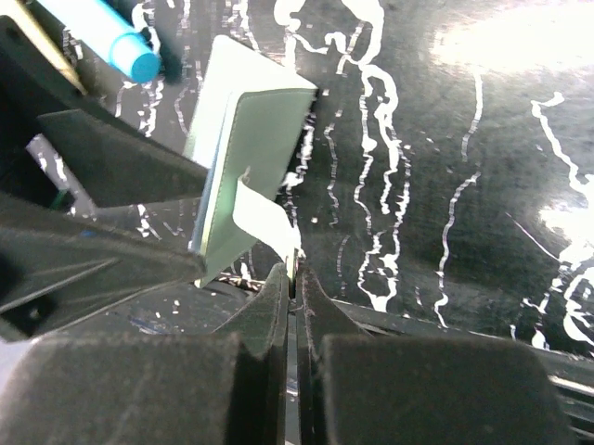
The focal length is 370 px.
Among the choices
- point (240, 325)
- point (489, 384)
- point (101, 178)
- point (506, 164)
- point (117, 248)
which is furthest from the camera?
point (101, 178)

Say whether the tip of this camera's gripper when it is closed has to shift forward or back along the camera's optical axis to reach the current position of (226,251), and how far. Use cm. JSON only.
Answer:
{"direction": "forward", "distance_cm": 4.6}

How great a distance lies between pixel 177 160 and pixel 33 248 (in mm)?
80

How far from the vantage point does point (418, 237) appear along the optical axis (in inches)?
8.01

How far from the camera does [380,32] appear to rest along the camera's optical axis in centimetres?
18.7

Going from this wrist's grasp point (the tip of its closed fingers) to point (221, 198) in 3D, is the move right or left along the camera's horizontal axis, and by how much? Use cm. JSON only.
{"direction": "left", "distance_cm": 3.4}

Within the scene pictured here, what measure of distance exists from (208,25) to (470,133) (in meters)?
0.180

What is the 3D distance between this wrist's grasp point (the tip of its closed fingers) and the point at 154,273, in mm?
61

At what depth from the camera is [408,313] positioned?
0.218m

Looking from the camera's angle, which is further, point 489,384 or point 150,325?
point 150,325

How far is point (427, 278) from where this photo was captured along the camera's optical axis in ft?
0.677

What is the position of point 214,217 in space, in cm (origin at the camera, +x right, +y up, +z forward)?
(-3.9, 0.4, 17.1)

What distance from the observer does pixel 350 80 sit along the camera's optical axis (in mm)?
201

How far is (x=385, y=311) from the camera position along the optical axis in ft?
0.740

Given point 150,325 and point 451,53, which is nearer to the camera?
point 451,53

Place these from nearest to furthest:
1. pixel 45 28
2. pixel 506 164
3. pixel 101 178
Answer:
1. pixel 506 164
2. pixel 101 178
3. pixel 45 28

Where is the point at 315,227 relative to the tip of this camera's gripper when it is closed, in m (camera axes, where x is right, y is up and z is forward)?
(0.013, 0.019, 0.087)

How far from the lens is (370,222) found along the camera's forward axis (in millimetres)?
216

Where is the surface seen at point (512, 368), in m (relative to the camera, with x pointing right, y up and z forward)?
(0.019, -0.012, 0.032)

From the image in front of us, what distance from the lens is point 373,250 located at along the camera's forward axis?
219mm

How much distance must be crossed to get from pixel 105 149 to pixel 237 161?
0.073 meters

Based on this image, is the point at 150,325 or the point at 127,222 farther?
the point at 150,325

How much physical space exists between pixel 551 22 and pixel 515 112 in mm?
37

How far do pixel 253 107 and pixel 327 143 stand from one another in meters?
0.070

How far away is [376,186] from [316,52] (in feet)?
0.277

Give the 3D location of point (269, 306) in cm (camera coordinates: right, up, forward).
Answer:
(-0.7, -2.2, 9.8)

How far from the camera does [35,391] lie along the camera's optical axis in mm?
30
